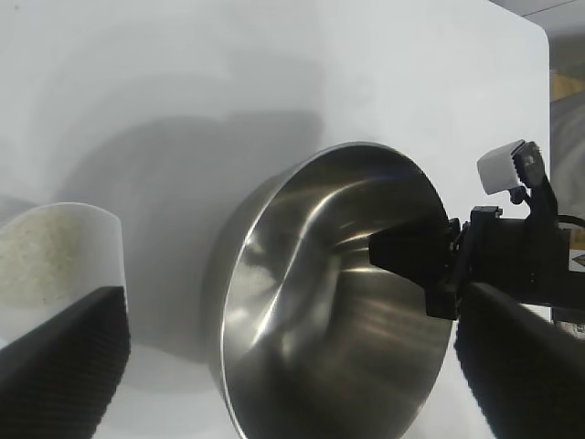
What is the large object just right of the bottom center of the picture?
A shiny metal bowl
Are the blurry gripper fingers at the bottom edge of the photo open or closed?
The gripper is open, with its two fingers wide apart.
What distance is the spot near 47,251 from the camera at?
~0.296 m
Out of the spot at 42,340 and the spot at 420,253, which one is the farther away?
the spot at 420,253
The bowl near 321,302 — depth?
~0.444 m
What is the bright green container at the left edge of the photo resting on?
The container at the left edge is white, not bright green, and it rests on a white surface.
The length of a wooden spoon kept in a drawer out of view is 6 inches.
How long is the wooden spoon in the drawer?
The wooden spoon is 6 inches long.
